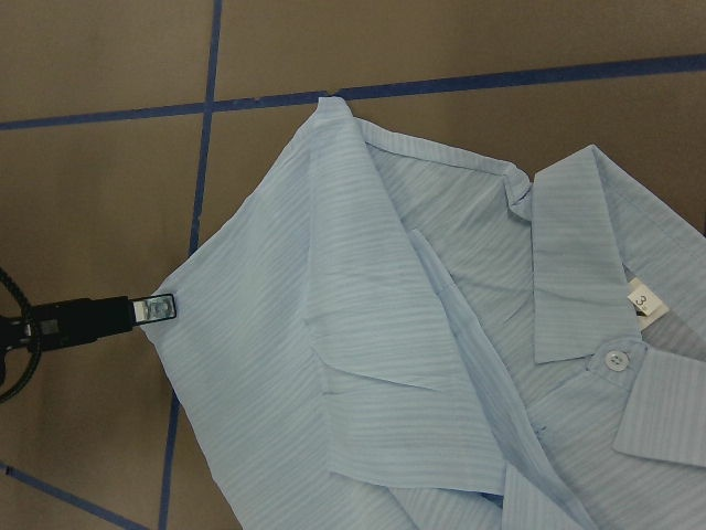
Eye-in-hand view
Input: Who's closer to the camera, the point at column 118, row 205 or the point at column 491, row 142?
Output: The point at column 491, row 142
